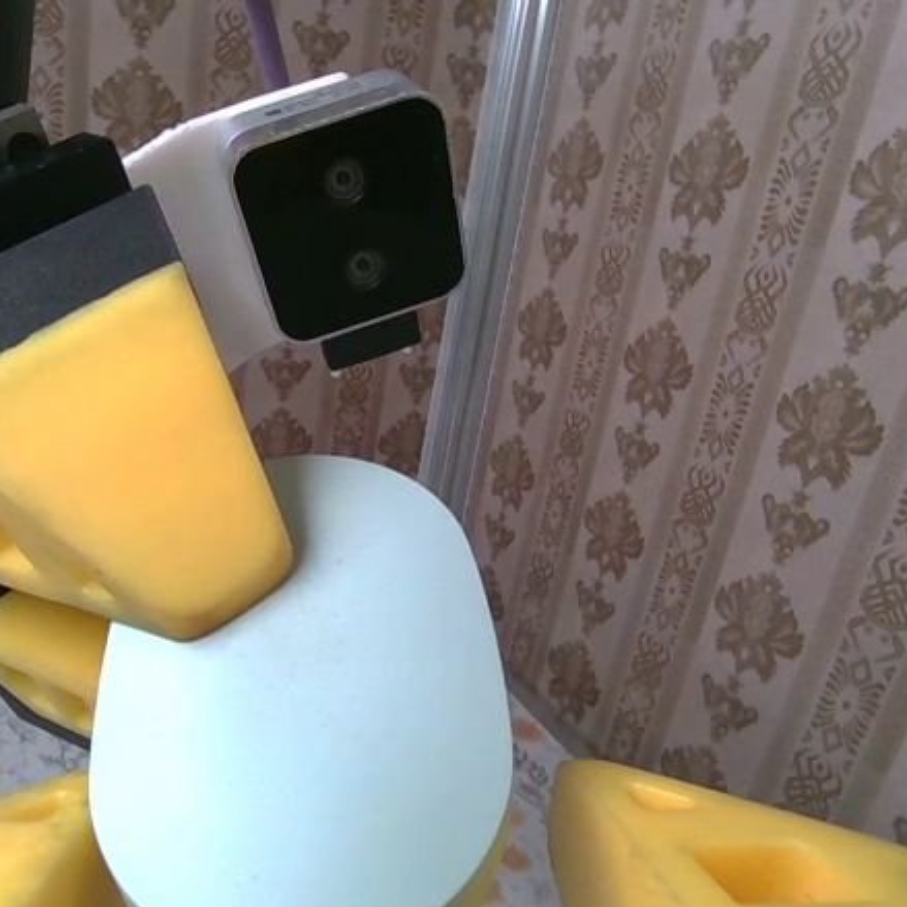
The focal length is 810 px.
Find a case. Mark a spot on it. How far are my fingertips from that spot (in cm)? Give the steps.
Where the fingertips would meet: at (346, 802), depth ≈ 9.3 cm
Case: at (310, 724), depth ≈ 7.2 cm
Forward = object depth - fingertip depth = 7.2 - 9.3 = -2.1 cm
Right of the fingertips ≈ -0.3 cm
Down from the fingertips ≈ -1.5 cm
Total distance = sqrt(forward^2 + right^2 + down^2) = sqrt((-2.1)^2 + (-0.3)^2 + (-1.5)^2) = 2.6 cm
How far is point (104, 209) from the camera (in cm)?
11.2
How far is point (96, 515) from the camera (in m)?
0.079
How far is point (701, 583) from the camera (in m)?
0.565
